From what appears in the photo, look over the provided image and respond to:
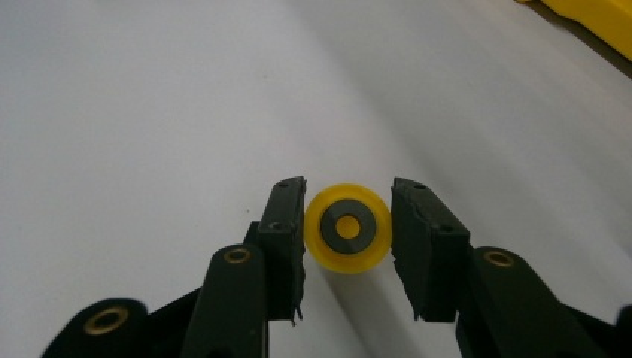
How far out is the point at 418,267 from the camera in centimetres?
7.5

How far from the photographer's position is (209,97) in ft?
0.537

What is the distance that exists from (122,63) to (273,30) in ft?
0.276

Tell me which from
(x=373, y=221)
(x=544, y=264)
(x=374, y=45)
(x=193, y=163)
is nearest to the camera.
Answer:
(x=373, y=221)

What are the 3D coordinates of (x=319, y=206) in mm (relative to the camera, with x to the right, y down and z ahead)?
(1, 8, 89)

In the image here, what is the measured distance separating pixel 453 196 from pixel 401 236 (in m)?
0.066

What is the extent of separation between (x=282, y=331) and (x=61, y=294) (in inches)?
3.51

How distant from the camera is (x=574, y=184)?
0.139 metres

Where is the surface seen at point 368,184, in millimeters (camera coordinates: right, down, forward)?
(23, 2, 142)

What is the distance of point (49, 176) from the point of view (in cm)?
14.8

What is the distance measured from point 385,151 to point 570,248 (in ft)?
0.271

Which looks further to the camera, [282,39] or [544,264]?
[282,39]

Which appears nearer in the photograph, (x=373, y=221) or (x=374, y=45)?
(x=373, y=221)

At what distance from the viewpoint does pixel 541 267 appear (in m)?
0.125

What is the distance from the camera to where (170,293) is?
126 millimetres

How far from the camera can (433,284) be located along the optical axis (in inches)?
2.78

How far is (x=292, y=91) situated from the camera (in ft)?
0.537

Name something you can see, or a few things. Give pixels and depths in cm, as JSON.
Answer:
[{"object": "round yellow wheel", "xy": [348, 227], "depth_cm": 8.6}]
